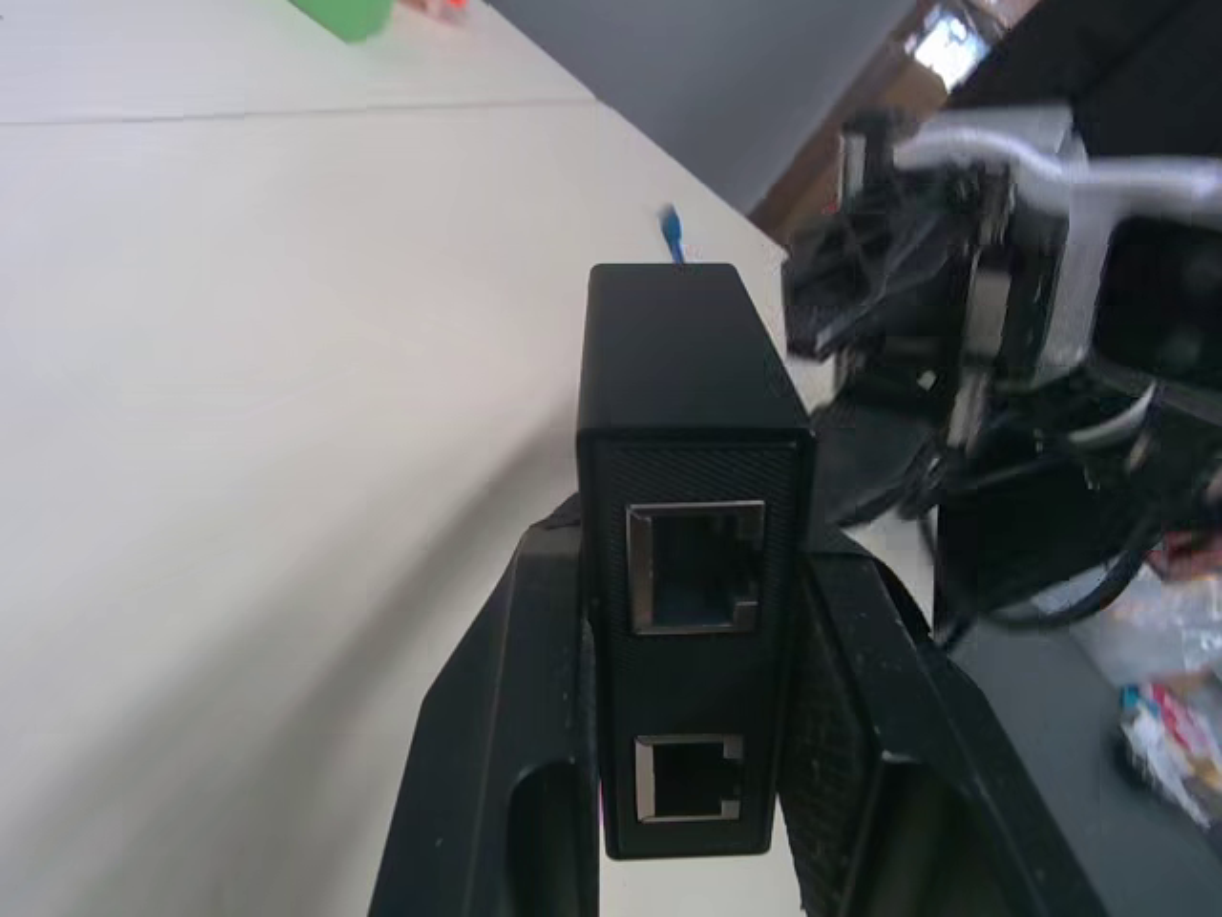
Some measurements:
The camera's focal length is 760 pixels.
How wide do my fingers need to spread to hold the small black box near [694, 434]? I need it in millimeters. 20 millimeters
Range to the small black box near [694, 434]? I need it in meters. Estimated at 0.066 meters.
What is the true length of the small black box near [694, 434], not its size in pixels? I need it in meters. Looks like 0.073 meters.
